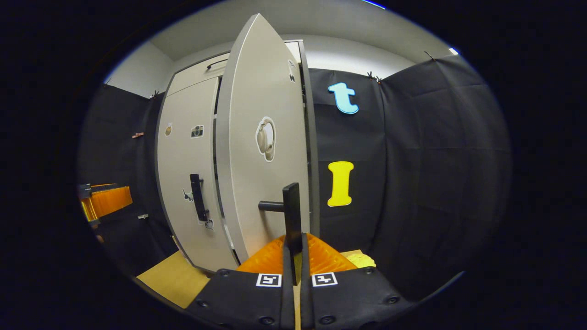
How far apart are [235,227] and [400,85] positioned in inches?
44.13

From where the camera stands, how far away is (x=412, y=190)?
0.624 m

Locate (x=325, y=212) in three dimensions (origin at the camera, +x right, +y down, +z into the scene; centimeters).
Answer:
(18.3, 29.5, 82.4)

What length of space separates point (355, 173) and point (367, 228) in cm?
45.9

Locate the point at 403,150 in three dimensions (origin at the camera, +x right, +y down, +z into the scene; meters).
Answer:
(0.644, -0.124, 0.692)

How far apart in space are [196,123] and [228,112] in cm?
29.8

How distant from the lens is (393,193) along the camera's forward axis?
757 millimetres

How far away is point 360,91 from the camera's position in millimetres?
789

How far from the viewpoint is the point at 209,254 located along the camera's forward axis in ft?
1.125

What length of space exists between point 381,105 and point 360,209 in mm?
814

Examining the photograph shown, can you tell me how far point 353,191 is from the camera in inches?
32.37

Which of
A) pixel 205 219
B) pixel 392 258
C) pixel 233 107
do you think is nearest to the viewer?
pixel 233 107

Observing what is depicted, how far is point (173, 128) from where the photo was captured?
31.3cm

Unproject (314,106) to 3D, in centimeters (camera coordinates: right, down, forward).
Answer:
(11.3, -40.3, 76.2)

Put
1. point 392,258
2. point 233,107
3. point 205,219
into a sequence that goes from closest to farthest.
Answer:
1. point 233,107
2. point 205,219
3. point 392,258

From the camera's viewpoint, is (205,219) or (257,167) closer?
(257,167)

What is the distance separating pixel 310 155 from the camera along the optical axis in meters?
0.306

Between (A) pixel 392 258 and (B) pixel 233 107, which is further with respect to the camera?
(A) pixel 392 258

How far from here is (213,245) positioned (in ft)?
1.110

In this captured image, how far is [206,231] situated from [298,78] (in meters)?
0.520

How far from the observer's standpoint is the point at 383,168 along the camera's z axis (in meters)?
0.824

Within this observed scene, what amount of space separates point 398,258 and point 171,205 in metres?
1.211
